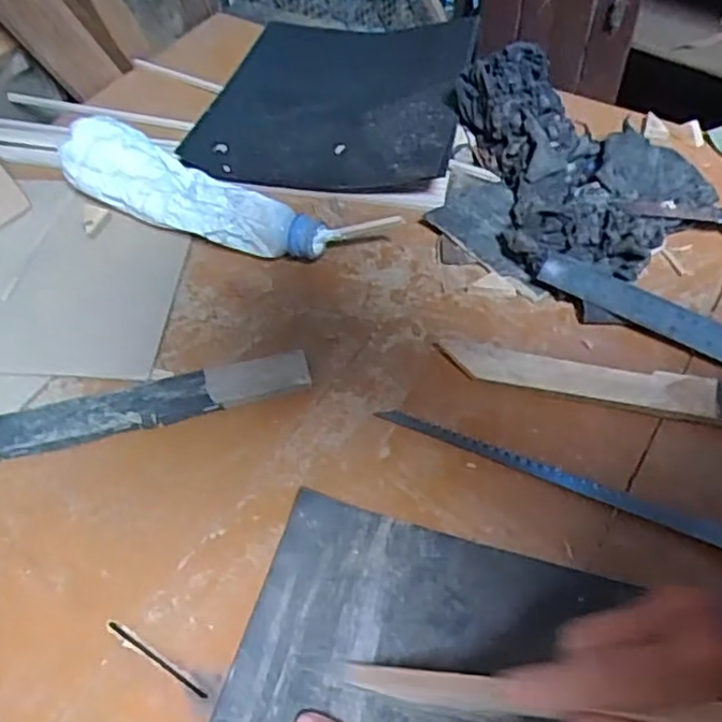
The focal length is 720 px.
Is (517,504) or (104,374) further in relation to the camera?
(104,374)

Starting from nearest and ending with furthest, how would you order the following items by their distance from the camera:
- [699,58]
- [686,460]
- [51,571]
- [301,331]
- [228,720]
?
[228,720] < [51,571] < [686,460] < [301,331] < [699,58]

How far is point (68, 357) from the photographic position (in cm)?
49.5

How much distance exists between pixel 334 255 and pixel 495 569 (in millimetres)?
272

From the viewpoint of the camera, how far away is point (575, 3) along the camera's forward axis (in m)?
1.280

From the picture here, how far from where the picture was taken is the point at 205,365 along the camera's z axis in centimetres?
50.0

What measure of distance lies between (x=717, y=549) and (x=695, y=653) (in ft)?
0.450

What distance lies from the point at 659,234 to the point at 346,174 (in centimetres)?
24.9

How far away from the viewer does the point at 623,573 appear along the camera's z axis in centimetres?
40.4

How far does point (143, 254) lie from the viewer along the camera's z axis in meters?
0.562

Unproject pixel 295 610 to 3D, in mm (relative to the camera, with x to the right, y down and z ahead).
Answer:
(-36, 138, 394)

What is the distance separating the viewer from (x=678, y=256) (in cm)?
55.2

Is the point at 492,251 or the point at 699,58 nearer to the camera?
the point at 492,251

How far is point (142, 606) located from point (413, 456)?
181mm

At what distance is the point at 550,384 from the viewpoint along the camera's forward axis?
472 millimetres

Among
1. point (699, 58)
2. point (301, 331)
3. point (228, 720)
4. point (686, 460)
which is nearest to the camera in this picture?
point (228, 720)

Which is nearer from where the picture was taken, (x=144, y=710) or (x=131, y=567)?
(x=144, y=710)

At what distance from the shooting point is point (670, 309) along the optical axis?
0.497m

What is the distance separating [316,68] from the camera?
70.3cm

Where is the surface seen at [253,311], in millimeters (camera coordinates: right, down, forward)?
(-79, -37, 527)

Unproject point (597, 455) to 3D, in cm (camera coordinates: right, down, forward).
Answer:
(14.9, 5.9, 45.0)

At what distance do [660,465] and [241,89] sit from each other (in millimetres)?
488

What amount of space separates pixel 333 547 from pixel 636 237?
30.0cm
